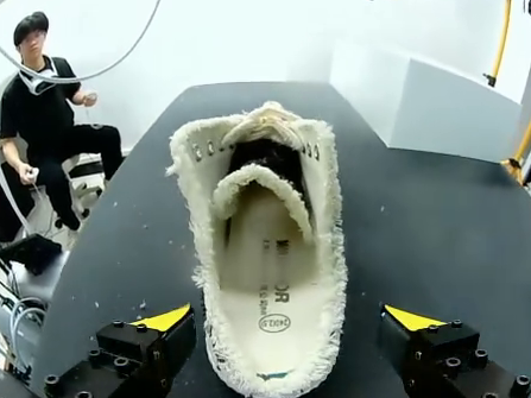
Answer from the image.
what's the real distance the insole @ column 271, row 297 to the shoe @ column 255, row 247 That's roughly 3.7 cm.
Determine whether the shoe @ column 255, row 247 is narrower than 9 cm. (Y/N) Y.
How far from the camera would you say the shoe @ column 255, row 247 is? 16.4 cm.
